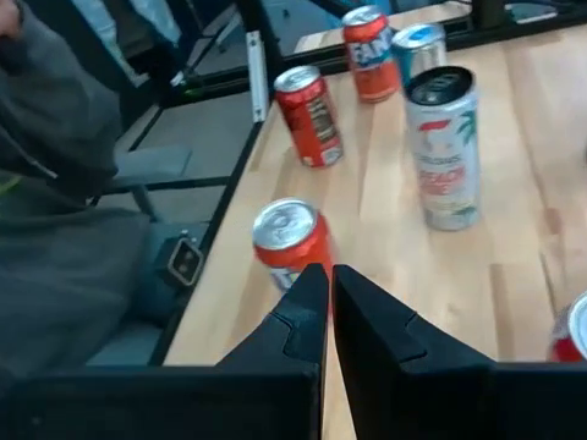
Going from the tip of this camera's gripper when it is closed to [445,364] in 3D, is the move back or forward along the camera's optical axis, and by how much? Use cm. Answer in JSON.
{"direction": "back", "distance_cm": 5.2}

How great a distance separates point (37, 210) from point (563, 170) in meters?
0.629

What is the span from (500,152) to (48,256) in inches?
22.65

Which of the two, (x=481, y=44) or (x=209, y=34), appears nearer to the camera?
(x=481, y=44)

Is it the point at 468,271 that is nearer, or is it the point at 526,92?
the point at 468,271

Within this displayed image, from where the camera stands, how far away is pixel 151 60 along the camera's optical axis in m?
0.771

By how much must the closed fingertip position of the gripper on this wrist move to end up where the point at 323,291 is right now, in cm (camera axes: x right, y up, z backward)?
(-0.6, 0.2, 2.3)

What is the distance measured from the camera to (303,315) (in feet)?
0.242

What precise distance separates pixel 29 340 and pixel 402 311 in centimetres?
54.7

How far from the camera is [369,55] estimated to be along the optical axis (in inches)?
21.72

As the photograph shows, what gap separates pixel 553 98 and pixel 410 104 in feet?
0.934

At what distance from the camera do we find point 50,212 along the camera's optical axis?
1.764ft

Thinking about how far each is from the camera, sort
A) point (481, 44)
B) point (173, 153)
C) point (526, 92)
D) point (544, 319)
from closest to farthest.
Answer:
point (544, 319)
point (526, 92)
point (481, 44)
point (173, 153)

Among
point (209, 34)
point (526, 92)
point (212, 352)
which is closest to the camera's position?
point (212, 352)

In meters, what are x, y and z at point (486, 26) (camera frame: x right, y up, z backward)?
(0.301, 0.303, -0.609)

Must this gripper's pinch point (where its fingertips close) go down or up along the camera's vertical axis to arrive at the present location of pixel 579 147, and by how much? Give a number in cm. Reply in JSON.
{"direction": "up", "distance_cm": 9.6}

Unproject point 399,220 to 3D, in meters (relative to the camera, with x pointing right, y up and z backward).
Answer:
(0.117, -0.001, -0.438)

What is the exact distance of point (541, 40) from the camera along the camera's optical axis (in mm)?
569

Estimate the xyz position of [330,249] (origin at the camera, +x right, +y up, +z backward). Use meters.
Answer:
(0.031, -0.024, -0.326)

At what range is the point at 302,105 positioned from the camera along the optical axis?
1.555 feet

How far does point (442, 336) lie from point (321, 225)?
25.0 cm

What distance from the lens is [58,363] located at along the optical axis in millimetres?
506

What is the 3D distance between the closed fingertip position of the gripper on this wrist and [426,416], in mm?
61

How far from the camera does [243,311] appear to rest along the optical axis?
428 millimetres

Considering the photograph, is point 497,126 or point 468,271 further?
point 497,126

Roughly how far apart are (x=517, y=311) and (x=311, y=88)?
1.042 feet

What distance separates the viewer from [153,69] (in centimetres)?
79.0
